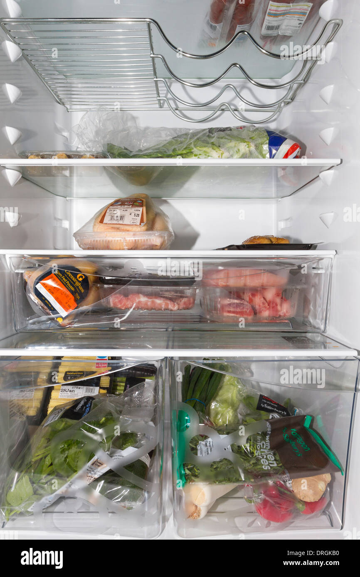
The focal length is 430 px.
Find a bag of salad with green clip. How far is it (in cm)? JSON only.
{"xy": [252, 458], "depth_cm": 55.4}
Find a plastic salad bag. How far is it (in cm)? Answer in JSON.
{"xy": [173, 142], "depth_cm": 62.6}
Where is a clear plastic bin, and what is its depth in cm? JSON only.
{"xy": [171, 292], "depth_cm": 59.7}
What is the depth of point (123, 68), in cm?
70.5
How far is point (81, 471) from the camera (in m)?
0.55
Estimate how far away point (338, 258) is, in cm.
57.4
